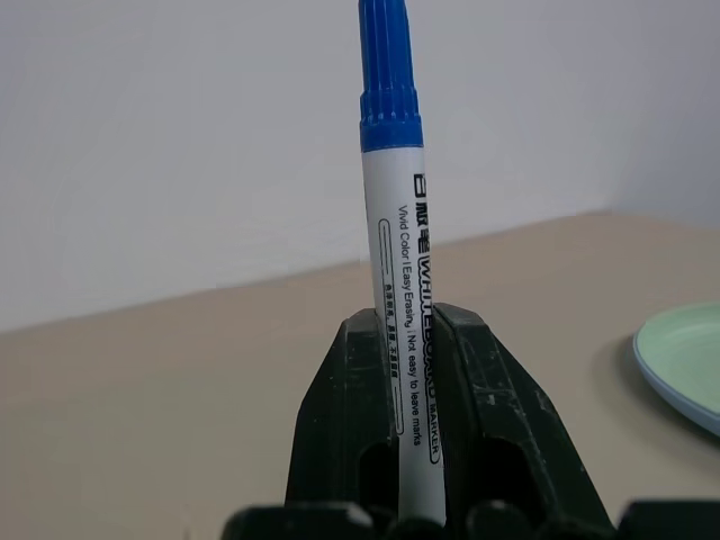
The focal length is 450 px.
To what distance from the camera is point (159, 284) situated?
1.797 feet

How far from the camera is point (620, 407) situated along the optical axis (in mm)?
295

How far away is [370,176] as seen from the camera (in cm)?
9.0

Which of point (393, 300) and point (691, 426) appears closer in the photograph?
point (393, 300)

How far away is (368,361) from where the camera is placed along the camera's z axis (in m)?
0.07

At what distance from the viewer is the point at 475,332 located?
3.21 inches

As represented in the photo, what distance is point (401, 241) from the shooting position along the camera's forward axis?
8.8 cm

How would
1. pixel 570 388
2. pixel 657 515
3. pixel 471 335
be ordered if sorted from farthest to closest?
1. pixel 570 388
2. pixel 471 335
3. pixel 657 515

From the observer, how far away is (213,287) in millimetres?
571

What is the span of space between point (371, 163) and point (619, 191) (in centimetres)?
86.1

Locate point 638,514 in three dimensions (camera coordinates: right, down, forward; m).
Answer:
(0.032, 0.028, 0.051)

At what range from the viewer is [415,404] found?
91mm

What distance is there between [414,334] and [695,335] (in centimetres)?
35.9

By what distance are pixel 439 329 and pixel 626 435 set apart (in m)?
0.25

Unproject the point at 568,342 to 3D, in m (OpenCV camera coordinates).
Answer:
(0.178, 0.060, 0.376)

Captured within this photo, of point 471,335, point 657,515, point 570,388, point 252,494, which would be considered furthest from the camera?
point 570,388

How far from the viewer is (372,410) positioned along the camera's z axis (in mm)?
64

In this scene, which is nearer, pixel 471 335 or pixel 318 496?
pixel 318 496

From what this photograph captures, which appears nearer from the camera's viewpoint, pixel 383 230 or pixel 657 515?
pixel 657 515

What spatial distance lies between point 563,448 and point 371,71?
0.238 ft

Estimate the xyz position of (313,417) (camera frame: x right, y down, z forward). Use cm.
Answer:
(-0.7, 2.1, 6.5)

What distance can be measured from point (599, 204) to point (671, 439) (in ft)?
2.04

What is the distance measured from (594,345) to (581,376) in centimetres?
5.0
